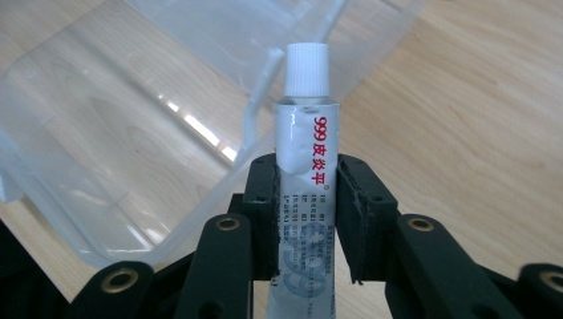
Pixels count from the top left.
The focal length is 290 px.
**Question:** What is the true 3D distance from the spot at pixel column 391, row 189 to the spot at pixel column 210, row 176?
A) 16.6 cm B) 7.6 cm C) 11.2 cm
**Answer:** A)

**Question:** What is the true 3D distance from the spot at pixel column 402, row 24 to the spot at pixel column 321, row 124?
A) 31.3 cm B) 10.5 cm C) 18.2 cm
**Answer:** A)

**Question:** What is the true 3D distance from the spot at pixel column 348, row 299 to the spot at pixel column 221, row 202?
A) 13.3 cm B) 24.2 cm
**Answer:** A)

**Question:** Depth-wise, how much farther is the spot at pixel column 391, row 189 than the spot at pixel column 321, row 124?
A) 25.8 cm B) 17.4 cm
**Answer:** B)

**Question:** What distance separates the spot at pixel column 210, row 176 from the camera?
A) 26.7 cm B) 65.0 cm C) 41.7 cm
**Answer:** A)

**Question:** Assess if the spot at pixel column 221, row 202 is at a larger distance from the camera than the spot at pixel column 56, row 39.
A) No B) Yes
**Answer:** A)

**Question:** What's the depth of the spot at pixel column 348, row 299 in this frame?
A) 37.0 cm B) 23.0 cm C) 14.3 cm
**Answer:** B)

